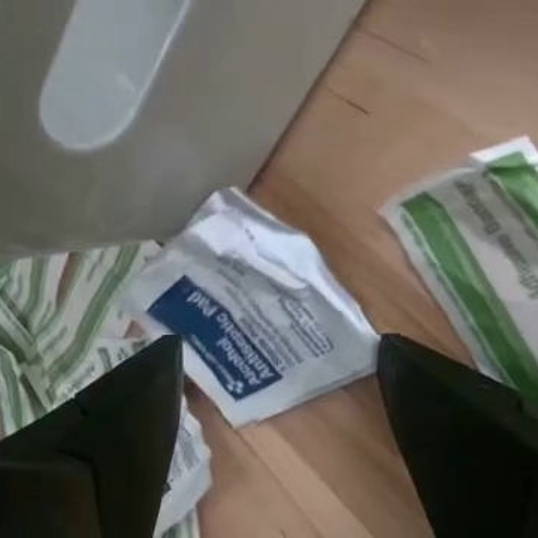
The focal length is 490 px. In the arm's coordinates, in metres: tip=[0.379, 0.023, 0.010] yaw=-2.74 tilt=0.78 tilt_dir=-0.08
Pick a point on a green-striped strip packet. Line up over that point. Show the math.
Green-striped strip packet: at (532, 277)
Spot straight below the gripper: (322, 344)
Offset right in the picture ≈ 0.045 m
Offset up in the picture ≈ 0.018 m
Picture right, in the arm's axes = (cos(yaw), sin(yaw)) = (cos(-2.74), sin(-2.74)) = (-0.920, -0.391)
Picture up, in the arm's axes = (-sin(yaw), cos(yaw)) = (0.391, -0.920)
Move = offset right · picture right + offset up · picture up = 0.045 · (-0.920, -0.391) + 0.018 · (0.391, -0.920) = (-0.034, -0.034) m
Goal = tip + move = (0.379, 0.023) + (-0.034, -0.034) = (0.345, -0.011) m
Length of the move = √((-0.034)² + (-0.034)²) = 0.048 m
Lined up already (within 0.02 m)? 0.048 ≥ 0.02, so no
